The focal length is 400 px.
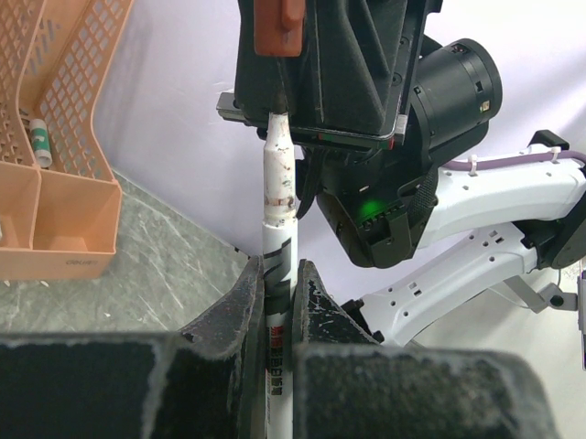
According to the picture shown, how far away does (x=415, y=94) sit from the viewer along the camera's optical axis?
23.0 cm

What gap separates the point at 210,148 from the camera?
0.662m

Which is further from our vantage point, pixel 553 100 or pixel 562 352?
pixel 562 352

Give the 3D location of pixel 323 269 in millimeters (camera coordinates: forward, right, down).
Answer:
(780, 61, 98)

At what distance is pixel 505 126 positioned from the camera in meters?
0.676

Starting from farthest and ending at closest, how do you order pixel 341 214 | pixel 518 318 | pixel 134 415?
pixel 518 318
pixel 341 214
pixel 134 415

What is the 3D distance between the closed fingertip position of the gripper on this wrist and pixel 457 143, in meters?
0.175

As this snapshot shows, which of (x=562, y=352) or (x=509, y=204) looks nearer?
(x=509, y=204)

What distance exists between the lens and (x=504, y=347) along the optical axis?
1142 mm

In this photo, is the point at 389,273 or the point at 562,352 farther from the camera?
the point at 562,352

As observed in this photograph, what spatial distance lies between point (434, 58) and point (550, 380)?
54.54 inches

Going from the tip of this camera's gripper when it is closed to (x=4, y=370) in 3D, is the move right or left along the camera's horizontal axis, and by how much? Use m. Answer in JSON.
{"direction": "left", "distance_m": 0.022}

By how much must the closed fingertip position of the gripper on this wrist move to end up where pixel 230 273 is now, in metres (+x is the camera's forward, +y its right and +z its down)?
(0.475, -0.096, 0.066)

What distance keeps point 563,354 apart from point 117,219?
1.336m

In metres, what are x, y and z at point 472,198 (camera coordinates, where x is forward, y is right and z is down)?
(0.314, 0.144, -0.017)

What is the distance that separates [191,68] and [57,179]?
29.6 centimetres

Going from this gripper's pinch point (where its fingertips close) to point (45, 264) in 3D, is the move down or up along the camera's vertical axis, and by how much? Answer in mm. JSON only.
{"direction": "down", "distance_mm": 25}

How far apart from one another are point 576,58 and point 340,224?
0.618m

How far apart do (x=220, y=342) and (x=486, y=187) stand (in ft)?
1.004

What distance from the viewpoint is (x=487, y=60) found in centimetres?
23.6

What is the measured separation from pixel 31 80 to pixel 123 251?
28.2cm

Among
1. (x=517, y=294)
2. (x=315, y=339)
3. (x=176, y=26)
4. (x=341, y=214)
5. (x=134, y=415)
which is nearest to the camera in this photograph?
(x=134, y=415)

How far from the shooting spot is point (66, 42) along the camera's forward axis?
1.770ft

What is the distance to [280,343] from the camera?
0.105 meters

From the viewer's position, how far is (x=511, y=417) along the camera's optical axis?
0.030 metres

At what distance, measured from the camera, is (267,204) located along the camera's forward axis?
4.04 inches

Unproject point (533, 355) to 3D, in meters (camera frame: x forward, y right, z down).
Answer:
(1.168, 0.731, 0.413)
